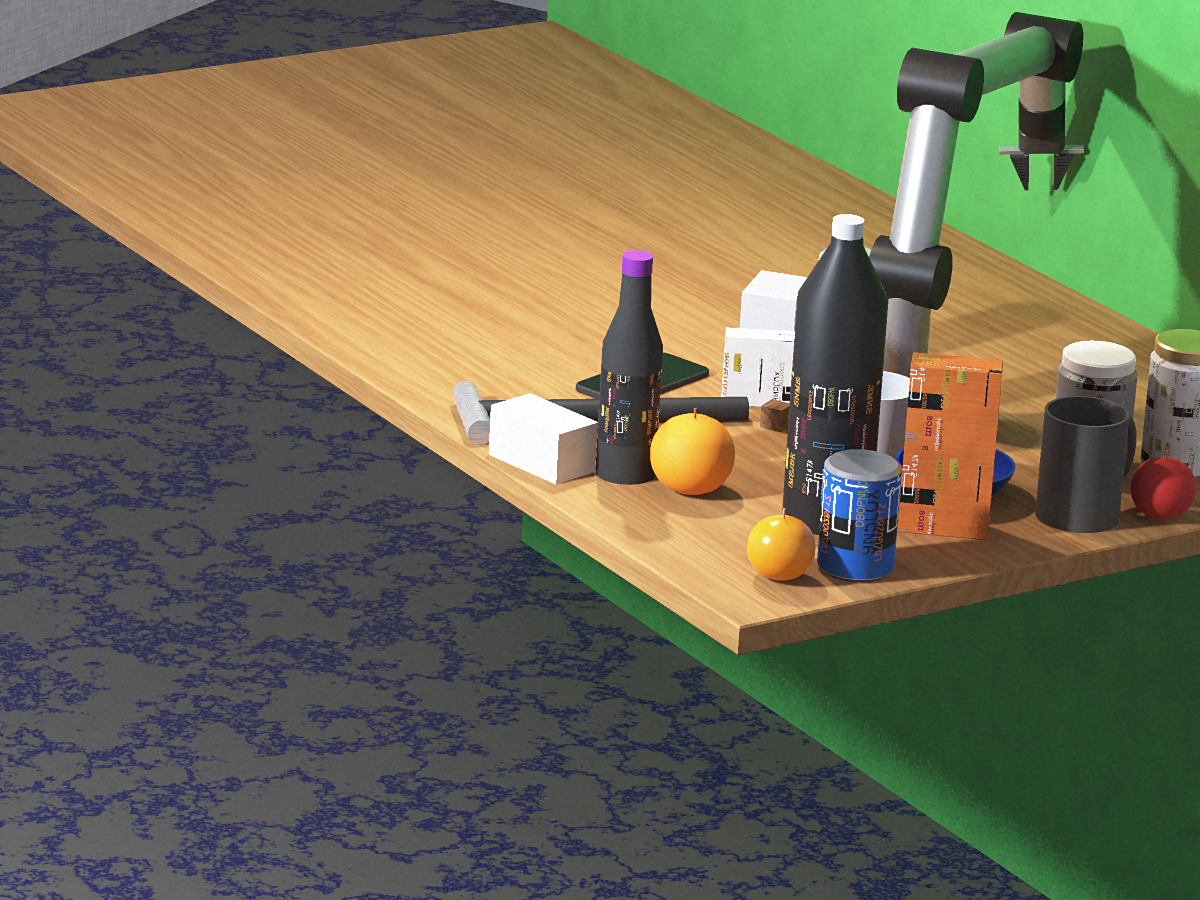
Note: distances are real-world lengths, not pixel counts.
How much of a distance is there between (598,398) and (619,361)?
259 mm

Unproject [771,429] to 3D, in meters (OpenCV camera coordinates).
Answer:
(0.176, -0.021, 5.046)

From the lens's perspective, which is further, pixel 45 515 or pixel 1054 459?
pixel 45 515

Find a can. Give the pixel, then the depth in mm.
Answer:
(859, 515), 4660 mm

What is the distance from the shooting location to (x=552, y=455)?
487.4 centimetres

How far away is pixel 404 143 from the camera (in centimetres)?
584.5

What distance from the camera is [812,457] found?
476.7 centimetres

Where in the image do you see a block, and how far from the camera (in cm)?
(543, 438), 487.8 cm

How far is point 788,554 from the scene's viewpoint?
4651 millimetres

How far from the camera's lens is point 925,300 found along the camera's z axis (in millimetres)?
5019

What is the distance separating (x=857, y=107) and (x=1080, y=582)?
64.3 centimetres

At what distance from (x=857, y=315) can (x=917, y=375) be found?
0.09 m

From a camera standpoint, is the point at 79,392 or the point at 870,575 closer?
the point at 870,575

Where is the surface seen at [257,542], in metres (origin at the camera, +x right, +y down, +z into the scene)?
(-0.457, 0.123, 6.571)

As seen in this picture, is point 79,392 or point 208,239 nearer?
point 208,239

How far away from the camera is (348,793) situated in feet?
19.29

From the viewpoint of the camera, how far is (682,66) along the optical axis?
609.7 cm

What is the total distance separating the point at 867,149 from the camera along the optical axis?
578.6 centimetres

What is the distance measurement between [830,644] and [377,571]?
29.64 inches
